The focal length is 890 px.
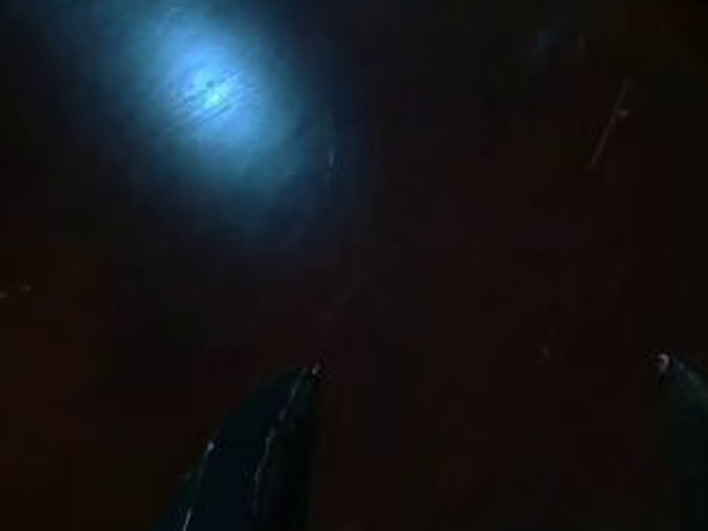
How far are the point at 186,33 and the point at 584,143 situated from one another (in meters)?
0.167

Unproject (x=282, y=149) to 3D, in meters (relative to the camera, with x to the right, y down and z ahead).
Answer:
(-0.022, -0.036, 0.281)

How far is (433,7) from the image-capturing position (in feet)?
0.949

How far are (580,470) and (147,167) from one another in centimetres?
18.0

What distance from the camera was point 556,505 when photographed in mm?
187

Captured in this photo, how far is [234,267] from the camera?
264mm

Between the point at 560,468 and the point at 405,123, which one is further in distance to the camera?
the point at 405,123

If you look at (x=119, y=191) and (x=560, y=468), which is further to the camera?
(x=119, y=191)

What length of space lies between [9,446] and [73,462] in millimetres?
26

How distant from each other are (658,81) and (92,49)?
219mm

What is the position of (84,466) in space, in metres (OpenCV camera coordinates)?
(-0.073, 0.055, 0.245)

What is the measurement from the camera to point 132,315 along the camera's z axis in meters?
0.268

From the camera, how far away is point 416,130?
0.263 m

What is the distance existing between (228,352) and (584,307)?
0.098m

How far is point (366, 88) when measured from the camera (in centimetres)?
28.1

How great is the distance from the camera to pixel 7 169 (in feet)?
1.076

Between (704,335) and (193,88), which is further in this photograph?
(193,88)

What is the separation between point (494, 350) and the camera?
0.703 feet

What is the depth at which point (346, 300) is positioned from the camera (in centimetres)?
24.1

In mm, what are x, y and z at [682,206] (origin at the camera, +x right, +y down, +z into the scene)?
(80, -14, 213)

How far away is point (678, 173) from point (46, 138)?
0.223 meters
